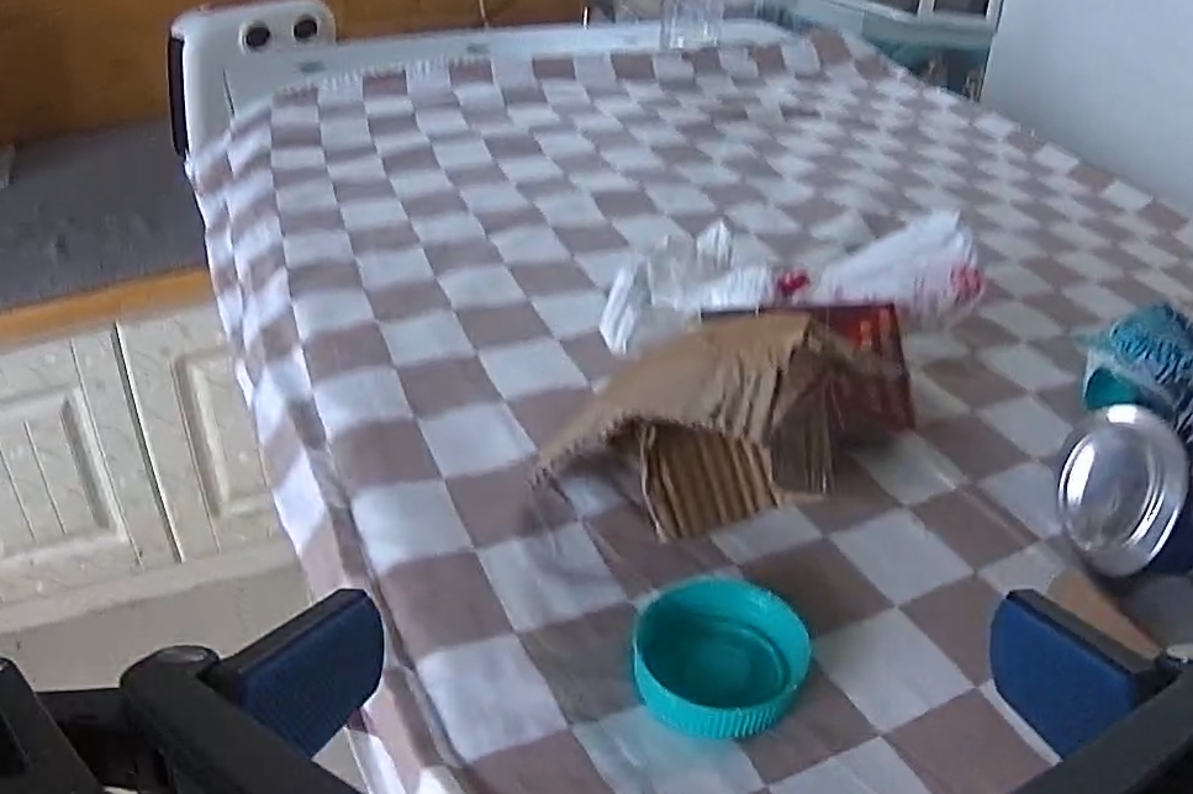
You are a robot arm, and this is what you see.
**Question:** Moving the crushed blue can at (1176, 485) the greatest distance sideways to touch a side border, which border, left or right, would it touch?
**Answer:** left

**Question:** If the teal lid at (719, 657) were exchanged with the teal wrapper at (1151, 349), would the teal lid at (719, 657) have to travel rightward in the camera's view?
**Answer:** yes

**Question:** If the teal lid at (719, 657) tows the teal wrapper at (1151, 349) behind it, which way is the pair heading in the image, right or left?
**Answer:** left

